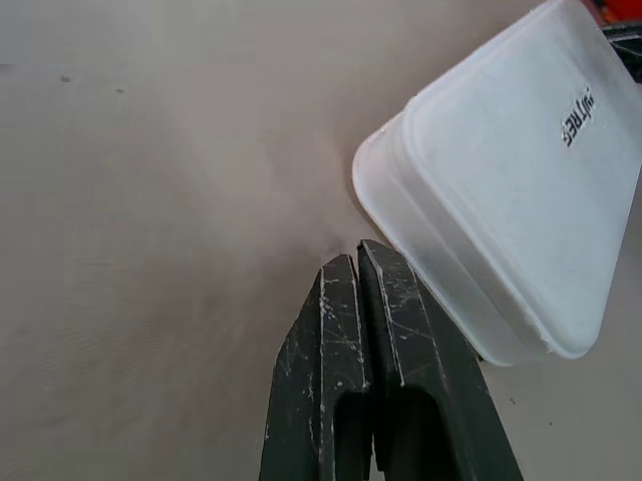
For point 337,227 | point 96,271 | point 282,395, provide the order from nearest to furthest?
point 282,395 → point 96,271 → point 337,227

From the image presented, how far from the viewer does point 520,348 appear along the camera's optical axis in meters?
0.112

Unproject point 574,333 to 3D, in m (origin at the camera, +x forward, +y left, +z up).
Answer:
(0.107, -0.069, -0.025)

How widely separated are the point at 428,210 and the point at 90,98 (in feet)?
0.296

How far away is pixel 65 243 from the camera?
83mm

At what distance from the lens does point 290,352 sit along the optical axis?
6.4 centimetres

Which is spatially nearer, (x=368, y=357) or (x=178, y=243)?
(x=368, y=357)

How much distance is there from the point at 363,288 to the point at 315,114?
0.072m

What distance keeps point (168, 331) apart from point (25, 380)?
0.026 metres

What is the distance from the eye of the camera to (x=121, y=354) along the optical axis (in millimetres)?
81

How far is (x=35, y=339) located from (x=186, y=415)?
0.107 feet

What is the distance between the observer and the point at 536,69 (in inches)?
5.69

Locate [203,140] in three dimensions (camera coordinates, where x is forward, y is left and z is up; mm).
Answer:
(106, 32, 27)

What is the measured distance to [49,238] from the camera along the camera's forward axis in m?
0.082

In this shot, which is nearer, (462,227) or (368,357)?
(368,357)

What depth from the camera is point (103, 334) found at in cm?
8.1

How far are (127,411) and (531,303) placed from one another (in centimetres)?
9.9

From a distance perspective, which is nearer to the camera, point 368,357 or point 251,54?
point 368,357

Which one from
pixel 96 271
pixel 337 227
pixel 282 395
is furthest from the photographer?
pixel 337 227

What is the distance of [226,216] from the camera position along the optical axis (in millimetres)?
100

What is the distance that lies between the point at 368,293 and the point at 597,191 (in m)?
0.120

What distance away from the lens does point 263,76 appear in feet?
0.407

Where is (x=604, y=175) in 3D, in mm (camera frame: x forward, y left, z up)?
(152, -110, 26)
